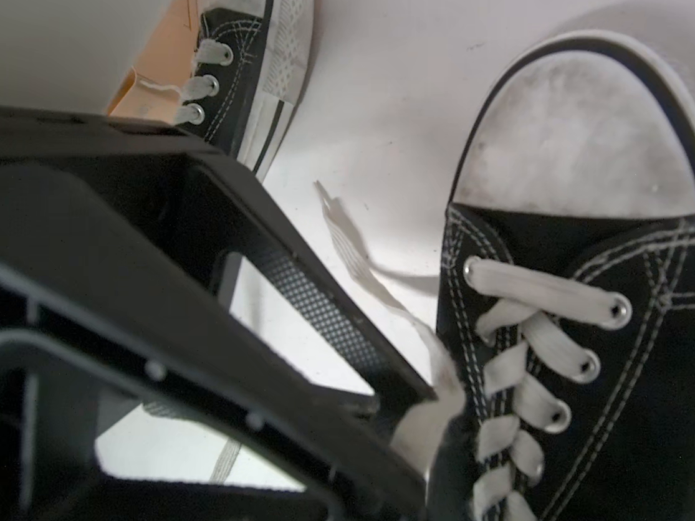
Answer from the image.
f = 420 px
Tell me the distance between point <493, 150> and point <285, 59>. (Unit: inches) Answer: Approximately 5.9 inches.
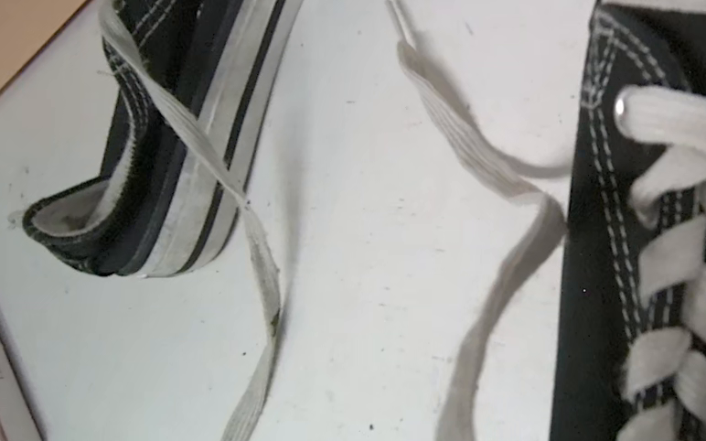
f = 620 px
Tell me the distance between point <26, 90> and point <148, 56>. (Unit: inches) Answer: Approximately 10.5 inches.
